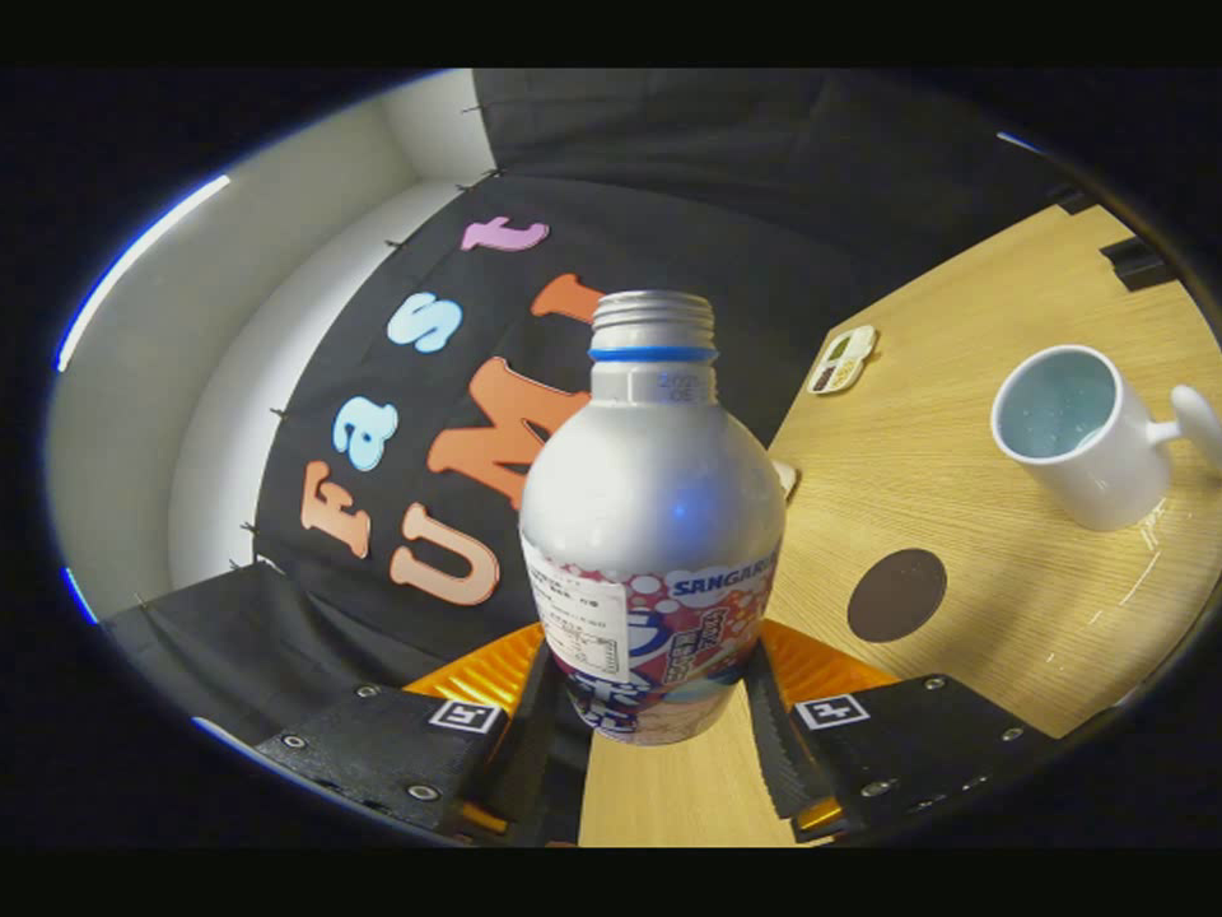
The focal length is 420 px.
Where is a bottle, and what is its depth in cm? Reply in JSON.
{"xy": [649, 510], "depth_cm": 7.8}
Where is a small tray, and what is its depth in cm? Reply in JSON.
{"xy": [843, 359], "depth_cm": 47.5}
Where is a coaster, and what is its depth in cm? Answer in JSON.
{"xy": [896, 595], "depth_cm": 21.1}
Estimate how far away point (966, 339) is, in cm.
23.2
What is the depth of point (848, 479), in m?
0.352
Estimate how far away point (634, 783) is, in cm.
36.3
